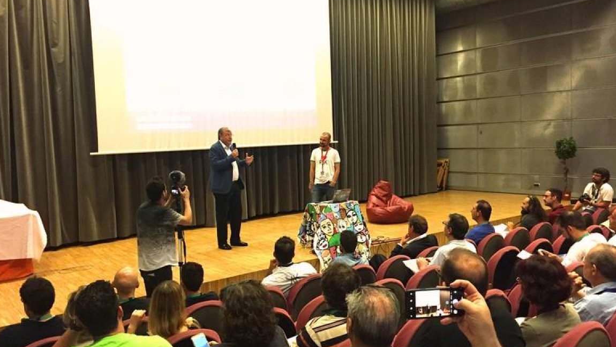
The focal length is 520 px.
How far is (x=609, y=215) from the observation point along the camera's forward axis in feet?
17.8

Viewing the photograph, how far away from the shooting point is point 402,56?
9.98 metres

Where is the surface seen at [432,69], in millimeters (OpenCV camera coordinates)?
(2498, -2093, 10526)

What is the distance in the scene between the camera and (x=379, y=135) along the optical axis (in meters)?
9.72

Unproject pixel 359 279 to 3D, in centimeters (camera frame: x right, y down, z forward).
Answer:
(22, 46, 226)

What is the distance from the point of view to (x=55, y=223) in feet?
20.6

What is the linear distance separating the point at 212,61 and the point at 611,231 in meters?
5.23

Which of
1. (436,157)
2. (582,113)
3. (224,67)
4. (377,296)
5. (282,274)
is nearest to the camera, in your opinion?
(377,296)

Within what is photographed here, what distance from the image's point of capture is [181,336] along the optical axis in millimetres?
2120

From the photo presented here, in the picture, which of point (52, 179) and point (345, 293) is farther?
point (52, 179)

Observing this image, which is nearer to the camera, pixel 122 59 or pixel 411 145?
pixel 122 59

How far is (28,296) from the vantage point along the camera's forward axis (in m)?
2.42

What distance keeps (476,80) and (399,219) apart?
4474 mm

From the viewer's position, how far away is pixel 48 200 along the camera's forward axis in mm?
6328

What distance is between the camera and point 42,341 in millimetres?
2223

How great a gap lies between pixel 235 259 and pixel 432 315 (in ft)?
13.7

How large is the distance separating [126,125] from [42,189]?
1.25 m

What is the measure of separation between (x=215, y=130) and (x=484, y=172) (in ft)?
19.2

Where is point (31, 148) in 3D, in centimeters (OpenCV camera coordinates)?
(-330, -30, 625)

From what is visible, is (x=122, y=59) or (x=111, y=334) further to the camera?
(x=122, y=59)

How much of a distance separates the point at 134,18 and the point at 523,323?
6038 mm

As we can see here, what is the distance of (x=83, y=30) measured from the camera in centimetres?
653

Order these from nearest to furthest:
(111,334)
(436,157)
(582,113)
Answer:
1. (111,334)
2. (582,113)
3. (436,157)
